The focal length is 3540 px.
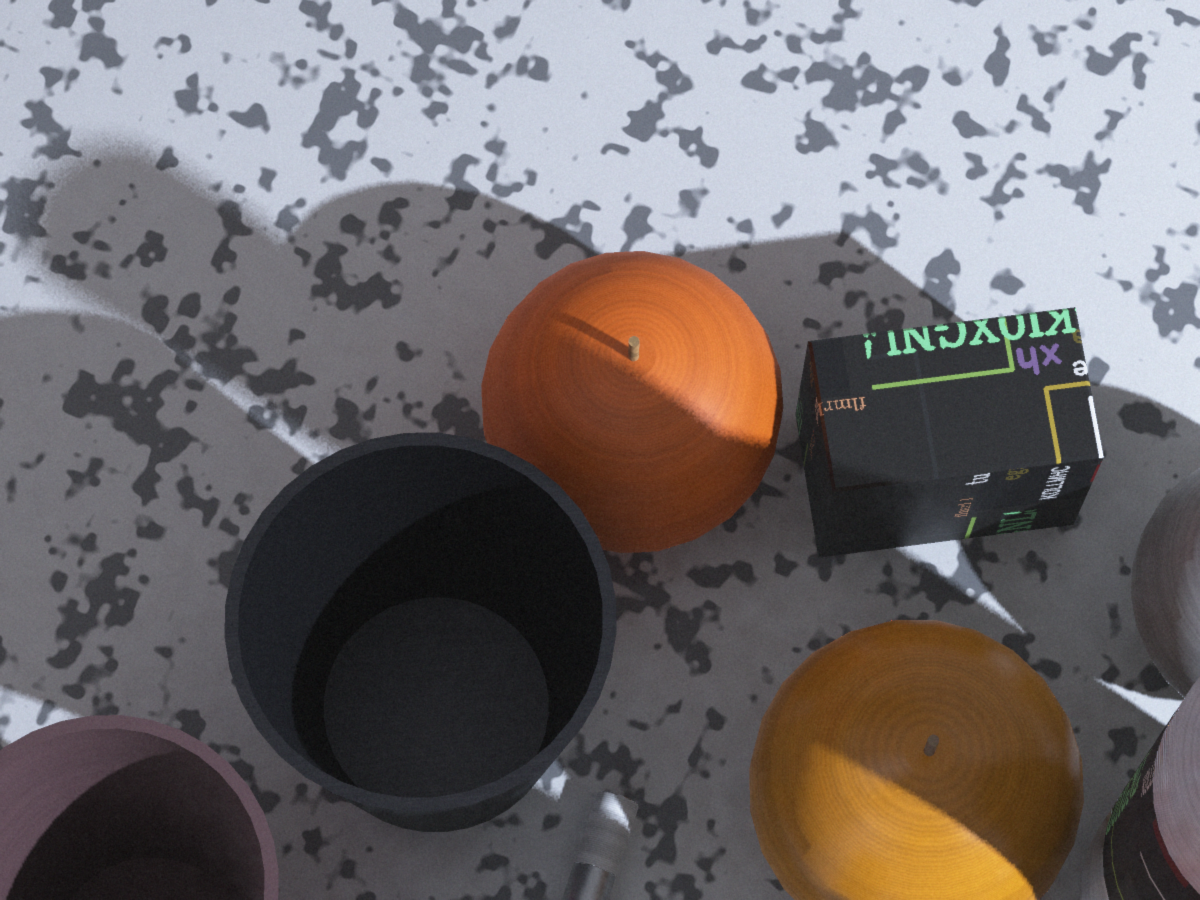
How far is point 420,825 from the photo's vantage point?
32.14 inches

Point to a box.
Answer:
(947, 431)

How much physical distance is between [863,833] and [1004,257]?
17.9cm

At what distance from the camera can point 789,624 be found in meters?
0.861

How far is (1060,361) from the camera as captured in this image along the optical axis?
32.39 inches

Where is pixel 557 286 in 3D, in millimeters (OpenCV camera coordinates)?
(-10, -38, 828)

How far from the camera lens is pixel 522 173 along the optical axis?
897 mm

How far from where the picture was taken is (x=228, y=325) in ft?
2.902

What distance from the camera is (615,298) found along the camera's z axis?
81.8 cm

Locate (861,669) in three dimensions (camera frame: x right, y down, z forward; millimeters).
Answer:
(59, 49, 792)

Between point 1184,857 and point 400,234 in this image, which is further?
point 400,234

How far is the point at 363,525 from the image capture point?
2.674ft

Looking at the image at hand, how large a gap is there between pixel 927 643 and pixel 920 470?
43mm

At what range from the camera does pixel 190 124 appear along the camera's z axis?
0.901 metres

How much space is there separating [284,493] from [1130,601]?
0.216 m

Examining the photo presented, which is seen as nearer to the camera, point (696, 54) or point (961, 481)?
point (961, 481)

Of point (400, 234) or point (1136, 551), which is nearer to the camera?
point (1136, 551)

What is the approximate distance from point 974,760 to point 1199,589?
7.0cm
